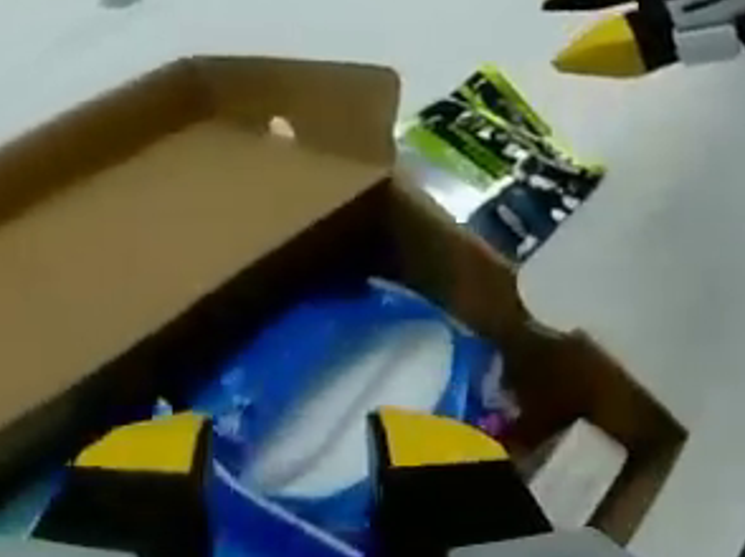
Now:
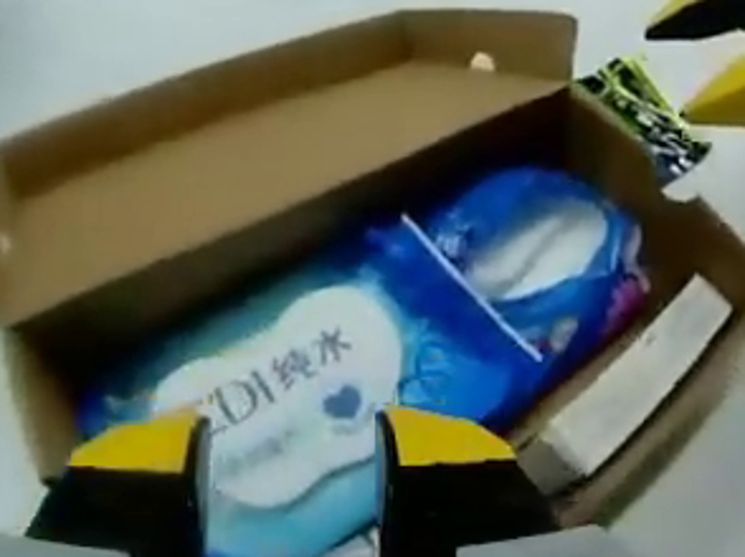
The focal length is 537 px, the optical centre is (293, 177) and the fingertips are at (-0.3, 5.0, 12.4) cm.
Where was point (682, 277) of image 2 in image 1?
[562, 419]
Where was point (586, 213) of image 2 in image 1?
[428, 334]
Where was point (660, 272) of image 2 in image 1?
[531, 397]
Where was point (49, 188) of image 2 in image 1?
out of view
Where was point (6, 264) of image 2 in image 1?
out of view
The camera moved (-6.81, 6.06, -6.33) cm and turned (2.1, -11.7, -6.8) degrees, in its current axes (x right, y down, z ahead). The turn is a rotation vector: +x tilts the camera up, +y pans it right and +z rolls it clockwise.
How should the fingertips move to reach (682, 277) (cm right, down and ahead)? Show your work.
In image 1: (562, 419)
Lens distortion: too large to triangulate
Depth by eye ≈ 21.3 cm
Right of the camera ≈ 19.4 cm
Down from the camera ≈ 5.0 cm
From the fingertips = (right, down, depth) − fingertips = (19.4, 5.0, 21.3) − (-0.3, 5.0, 12.4) = (19.7, 0.0, 8.9) cm
Is that point where the fingertips would close? no
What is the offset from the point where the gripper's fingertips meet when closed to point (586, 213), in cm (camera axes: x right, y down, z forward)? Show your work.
In image 1: (428, 334)
Lens distortion: large, but it mostly cancels out here
Corrected for the turn = (428, 334) rotated by (-2.1, 11.7, 6.8) degrees = (532, 391)
Shift in y = 391 − 213 = 178 px
Pixels from centre = 391 − 177 = 214 px
Depth = (focal length × move down − pixels from centre × move ahead) ÷ shift = (537 × 6.06 − 214 × (-6.33)) ÷ 178 = (3254.22 − (-1354.62)) ÷ 178 = 4608.84 ÷ 178 = 25.9 cm
Right of the camera ≈ 15.9 cm
Down from the camera ≈ 2.0 cm
From the fingertips = (right, down, depth) − fingertips = (15.9, 2.0, 25.9) − (-0.3, 5.0, 12.4) = (16.2, -3.0, 13.5) cm
Is that point where the fingertips would close? no
